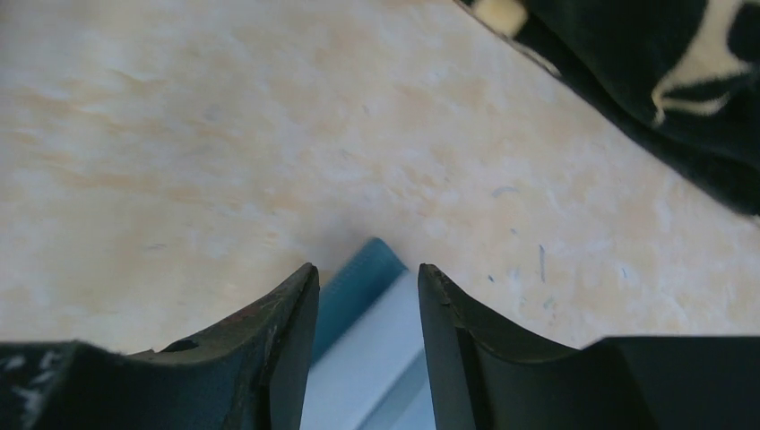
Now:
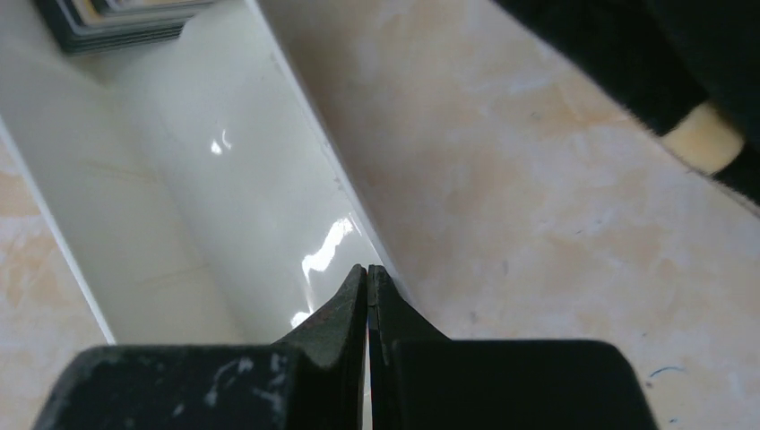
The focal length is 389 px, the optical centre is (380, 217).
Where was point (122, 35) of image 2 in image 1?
out of view
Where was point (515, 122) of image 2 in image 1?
out of view
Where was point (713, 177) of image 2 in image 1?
[513, 39]
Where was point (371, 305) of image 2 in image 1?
on the gripper
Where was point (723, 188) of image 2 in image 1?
[523, 48]
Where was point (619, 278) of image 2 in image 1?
[458, 117]
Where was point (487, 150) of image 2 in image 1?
[342, 16]
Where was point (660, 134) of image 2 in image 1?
[469, 4]
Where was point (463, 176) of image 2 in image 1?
[324, 36]
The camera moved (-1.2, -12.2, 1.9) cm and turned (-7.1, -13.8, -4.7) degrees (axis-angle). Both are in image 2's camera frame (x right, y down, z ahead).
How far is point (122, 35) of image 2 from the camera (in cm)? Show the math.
Match in image 1: out of view, so can't triangulate
Estimated depth ≈ 19.2 cm
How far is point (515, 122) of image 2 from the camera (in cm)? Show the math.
Match in image 1: out of view, so can't triangulate
Estimated depth ≈ 20.7 cm
